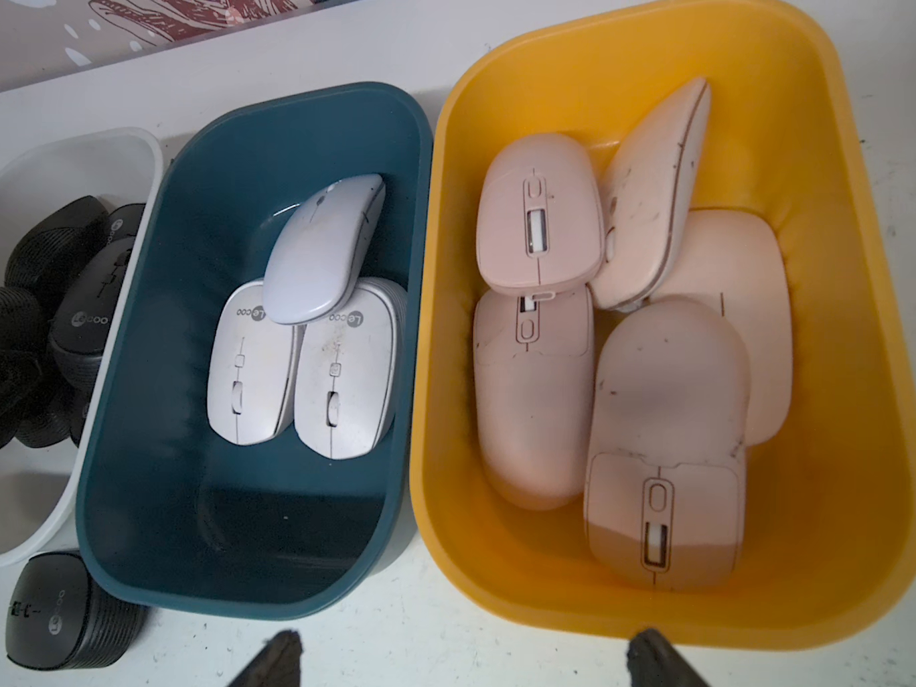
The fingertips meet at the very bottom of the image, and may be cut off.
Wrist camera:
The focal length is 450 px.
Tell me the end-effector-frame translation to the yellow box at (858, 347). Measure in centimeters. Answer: right 13.6 centimetres; up 3.2 centimetres; forward 8.7 centimetres
